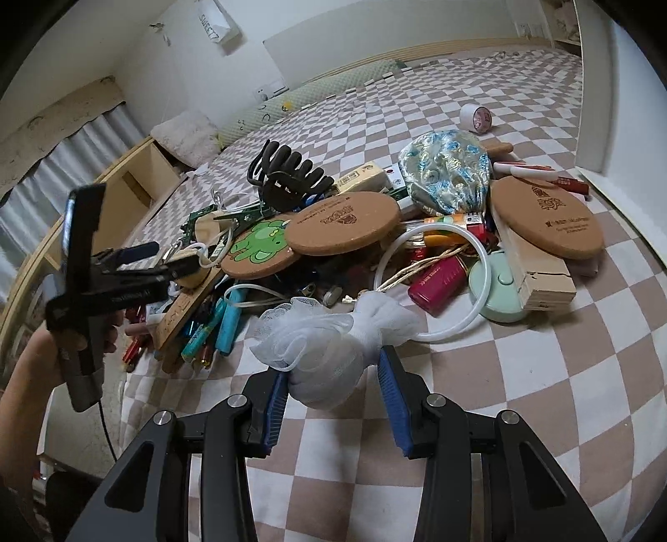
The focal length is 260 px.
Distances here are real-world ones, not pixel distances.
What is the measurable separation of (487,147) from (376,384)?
0.229 metres

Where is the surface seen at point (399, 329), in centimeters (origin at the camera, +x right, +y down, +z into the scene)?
(2.9, 1.9, 11.6)

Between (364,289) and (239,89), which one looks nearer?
(364,289)

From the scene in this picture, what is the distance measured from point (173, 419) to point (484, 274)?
17.2 cm

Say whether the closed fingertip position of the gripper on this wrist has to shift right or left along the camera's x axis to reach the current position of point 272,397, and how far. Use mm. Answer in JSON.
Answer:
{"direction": "left", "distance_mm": 23}

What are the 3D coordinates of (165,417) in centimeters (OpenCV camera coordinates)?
(-5.4, 4.1, 6.1)

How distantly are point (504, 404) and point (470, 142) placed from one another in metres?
0.197

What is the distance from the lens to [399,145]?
330 mm

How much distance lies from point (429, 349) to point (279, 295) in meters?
0.128

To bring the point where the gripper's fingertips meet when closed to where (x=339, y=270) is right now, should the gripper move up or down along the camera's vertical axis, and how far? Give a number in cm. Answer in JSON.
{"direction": "up", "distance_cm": 5.0}

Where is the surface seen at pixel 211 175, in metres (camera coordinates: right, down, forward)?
(-0.433, -0.389, 0.760)

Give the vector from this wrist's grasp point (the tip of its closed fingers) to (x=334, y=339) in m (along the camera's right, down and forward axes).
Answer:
(-0.002, -0.016, -0.029)

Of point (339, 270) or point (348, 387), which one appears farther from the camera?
point (339, 270)

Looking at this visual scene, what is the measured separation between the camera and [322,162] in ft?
1.301

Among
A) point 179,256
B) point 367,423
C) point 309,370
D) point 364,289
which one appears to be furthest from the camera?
point 179,256

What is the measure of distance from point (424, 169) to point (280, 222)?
0.144m

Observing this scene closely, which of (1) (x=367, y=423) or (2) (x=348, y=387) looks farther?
(1) (x=367, y=423)

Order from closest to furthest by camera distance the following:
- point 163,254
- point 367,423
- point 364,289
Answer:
1. point 367,423
2. point 364,289
3. point 163,254

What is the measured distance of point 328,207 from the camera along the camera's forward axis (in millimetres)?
216

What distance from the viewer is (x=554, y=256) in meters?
0.111

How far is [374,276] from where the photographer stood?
0.602ft

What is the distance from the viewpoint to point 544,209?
0.416 ft

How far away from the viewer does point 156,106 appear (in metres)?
0.886

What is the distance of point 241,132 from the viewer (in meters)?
0.963

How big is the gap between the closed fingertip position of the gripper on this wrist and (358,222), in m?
0.100

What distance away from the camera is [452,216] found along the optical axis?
16.7cm

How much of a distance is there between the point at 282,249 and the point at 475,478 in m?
0.207
